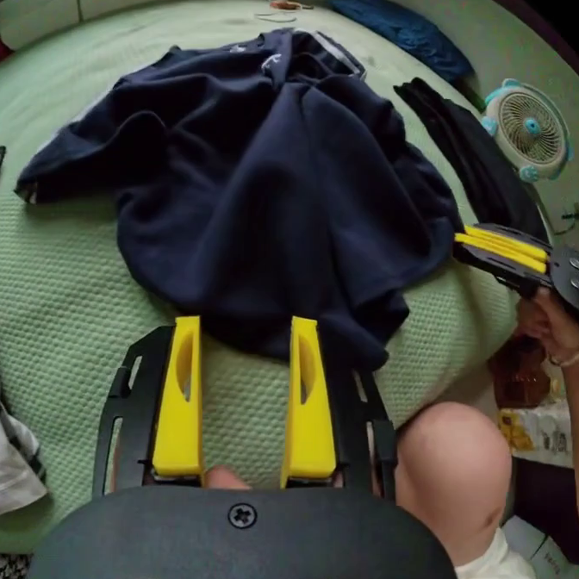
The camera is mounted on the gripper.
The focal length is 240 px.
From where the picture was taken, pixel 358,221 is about 9.2in away.
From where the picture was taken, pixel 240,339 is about 7.0in away.
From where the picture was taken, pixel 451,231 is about 10.3in away.
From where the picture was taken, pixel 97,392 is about 5.6in away.
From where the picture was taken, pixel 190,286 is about 6.6in away.
